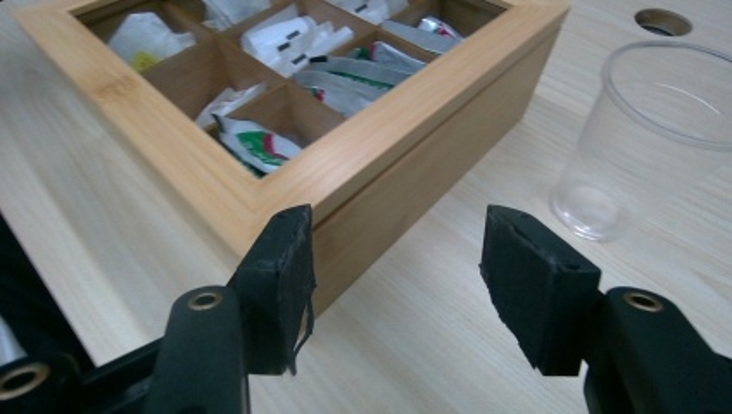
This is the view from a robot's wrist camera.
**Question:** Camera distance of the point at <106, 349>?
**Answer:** 19.6 centimeters

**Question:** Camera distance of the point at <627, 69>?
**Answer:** 18.4 centimeters

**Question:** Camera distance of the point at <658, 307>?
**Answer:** 6.4 centimeters

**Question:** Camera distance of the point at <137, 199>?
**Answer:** 25.1 centimeters

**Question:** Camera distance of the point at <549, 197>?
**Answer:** 24.2 centimeters

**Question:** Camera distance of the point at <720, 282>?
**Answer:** 21.0 centimeters

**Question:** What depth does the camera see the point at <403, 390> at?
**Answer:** 18.2 centimeters

